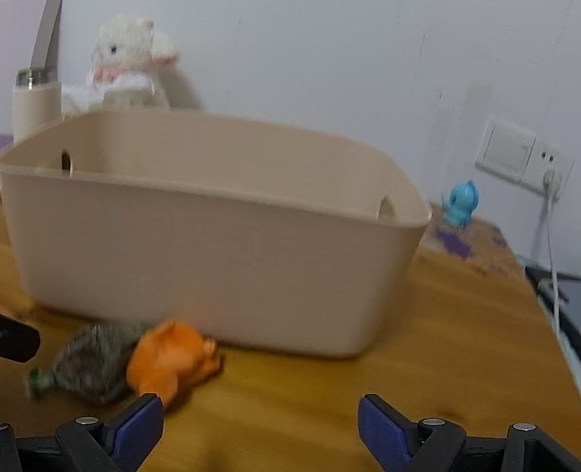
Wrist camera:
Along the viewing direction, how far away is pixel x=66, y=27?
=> Estimated at 0.648 metres.
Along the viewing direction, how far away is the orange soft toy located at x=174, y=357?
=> Estimated at 0.222 metres.
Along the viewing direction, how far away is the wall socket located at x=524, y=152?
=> Estimated at 0.610 metres.
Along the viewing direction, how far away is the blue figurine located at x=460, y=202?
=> Estimated at 0.590 metres.
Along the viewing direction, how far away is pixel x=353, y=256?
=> Estimated at 0.237 metres.
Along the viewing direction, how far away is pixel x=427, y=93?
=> Estimated at 0.611 metres.
